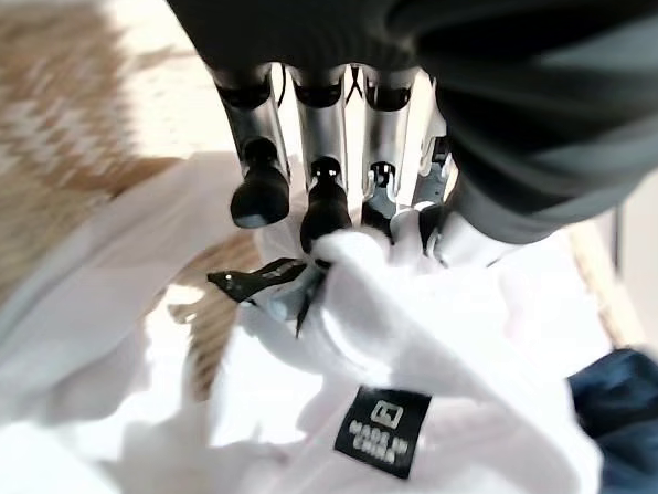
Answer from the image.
Query: Depth reading at point [262, 234] in millimetres?
Result: 149mm.
Query: How much distance separates the camera from point [258, 462] in millimetres?
Result: 134mm.
Query: what is distance of point [460, 207] to the camera
[millimetres]
Result: 88mm.
